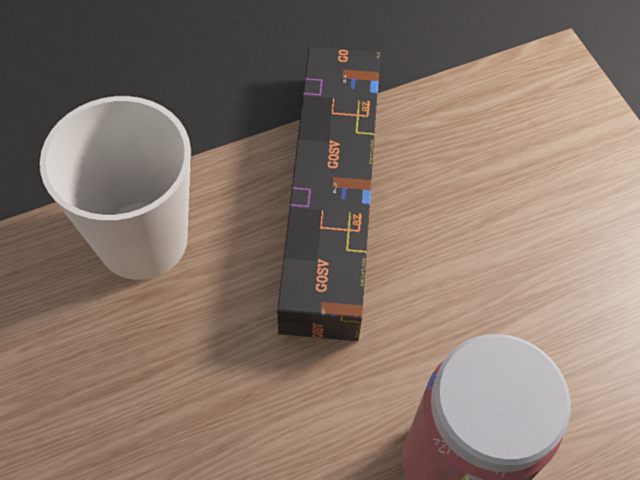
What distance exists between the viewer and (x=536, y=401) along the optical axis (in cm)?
37.2

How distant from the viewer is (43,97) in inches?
22.99

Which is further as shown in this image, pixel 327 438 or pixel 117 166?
pixel 117 166

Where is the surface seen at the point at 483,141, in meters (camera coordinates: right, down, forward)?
(0.106, -0.064, 0.574)

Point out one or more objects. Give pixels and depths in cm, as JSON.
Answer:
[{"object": "jar", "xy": [488, 414], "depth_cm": 36.8}]

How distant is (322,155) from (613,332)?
0.199m

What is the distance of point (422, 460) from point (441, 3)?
352 millimetres

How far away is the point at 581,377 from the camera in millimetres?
498

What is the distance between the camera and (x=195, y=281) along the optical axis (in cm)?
52.1

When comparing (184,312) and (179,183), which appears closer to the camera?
(179,183)

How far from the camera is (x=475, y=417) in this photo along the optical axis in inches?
14.47

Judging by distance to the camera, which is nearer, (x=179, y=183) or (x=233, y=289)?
(x=179, y=183)

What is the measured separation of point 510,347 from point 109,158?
254mm

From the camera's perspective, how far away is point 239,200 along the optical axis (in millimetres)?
549

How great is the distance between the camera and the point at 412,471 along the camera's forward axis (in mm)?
441

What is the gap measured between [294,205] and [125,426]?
6.07 inches

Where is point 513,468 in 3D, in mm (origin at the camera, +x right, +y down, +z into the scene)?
(80, 95, 365)

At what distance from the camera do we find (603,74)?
1.980ft
